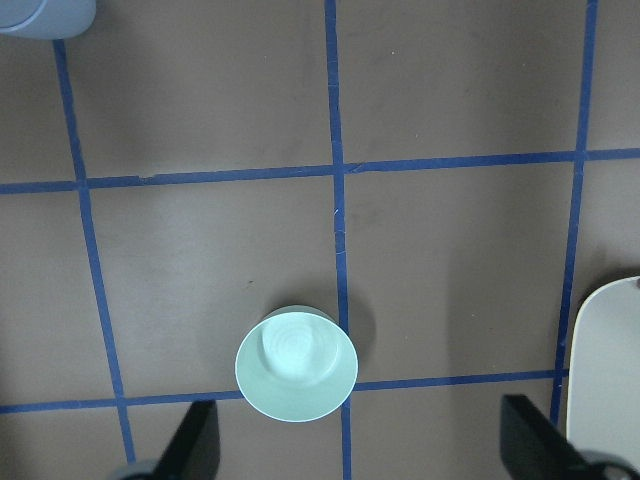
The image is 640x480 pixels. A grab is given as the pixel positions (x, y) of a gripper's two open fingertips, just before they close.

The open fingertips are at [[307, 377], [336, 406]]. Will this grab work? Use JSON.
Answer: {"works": true}

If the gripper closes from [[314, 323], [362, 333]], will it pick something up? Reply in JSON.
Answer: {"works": false, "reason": "slips"}

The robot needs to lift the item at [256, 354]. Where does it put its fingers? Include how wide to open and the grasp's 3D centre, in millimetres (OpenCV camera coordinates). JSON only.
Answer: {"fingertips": [[295, 375], [333, 414]], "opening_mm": 61, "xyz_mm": [-8, 164, 492]}

